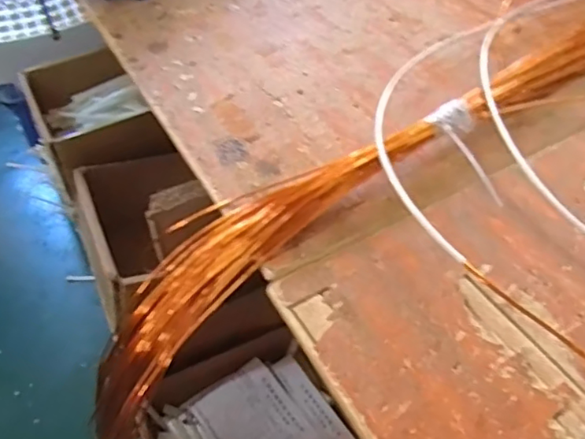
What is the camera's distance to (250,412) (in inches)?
37.26

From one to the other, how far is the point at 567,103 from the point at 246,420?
0.648 m

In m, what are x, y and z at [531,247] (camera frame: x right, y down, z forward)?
(0.229, 0.027, 0.583)

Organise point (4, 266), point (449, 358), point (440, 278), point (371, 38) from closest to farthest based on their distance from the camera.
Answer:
point (449, 358) < point (440, 278) < point (371, 38) < point (4, 266)

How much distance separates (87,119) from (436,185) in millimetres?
808

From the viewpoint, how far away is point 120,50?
873 millimetres

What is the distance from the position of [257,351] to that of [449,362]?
1.791ft

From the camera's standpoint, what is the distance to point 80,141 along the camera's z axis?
1035mm

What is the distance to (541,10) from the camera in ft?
2.833

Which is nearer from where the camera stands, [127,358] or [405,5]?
[127,358]

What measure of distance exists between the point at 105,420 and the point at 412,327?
0.371 metres

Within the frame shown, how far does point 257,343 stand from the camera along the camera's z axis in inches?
39.56

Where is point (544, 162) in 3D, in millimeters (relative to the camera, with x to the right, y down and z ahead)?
(272, -62, 658)

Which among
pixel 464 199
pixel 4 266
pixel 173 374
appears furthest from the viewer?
pixel 4 266

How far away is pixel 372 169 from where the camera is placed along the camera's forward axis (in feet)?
2.057

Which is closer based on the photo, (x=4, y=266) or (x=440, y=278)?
(x=440, y=278)

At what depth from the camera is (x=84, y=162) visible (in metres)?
1.046

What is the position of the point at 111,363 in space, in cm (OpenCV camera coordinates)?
(-21.7, 17.2, 68.8)

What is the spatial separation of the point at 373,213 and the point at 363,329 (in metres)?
0.137

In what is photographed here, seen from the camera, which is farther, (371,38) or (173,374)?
(173,374)

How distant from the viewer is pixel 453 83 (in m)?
0.790

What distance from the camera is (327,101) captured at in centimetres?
75.9

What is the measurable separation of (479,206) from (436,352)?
17.9 centimetres
